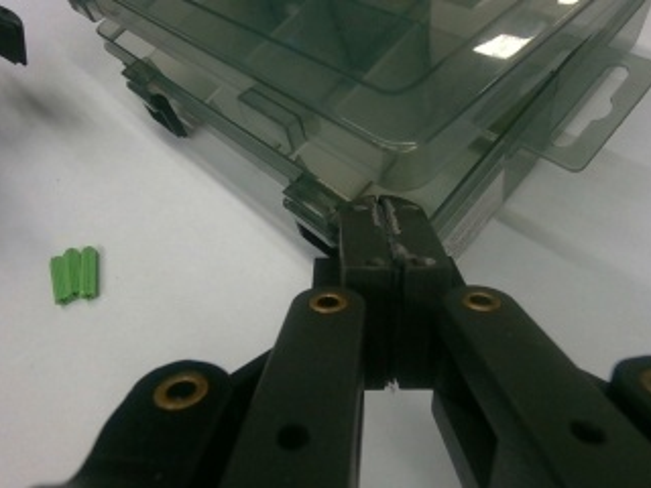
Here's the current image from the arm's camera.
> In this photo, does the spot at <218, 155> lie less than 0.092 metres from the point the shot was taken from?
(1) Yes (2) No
2
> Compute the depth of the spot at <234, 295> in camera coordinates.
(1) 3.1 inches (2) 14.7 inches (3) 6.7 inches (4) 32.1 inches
3
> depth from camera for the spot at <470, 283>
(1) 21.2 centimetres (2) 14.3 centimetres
2
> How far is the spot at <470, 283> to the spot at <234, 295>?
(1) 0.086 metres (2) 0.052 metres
1
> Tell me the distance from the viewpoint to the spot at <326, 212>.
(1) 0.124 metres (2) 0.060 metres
1
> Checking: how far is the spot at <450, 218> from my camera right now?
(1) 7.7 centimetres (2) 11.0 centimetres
2
